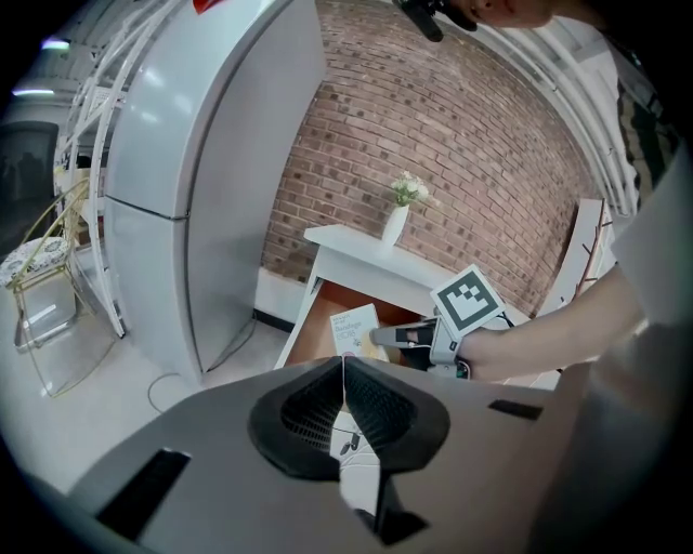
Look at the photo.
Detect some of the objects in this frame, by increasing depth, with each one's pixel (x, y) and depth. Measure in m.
white drawer cabinet: [351, 268], 0.328 m
white flower bouquet: [408, 188], 0.584 m
white vase: [394, 226], 0.721 m

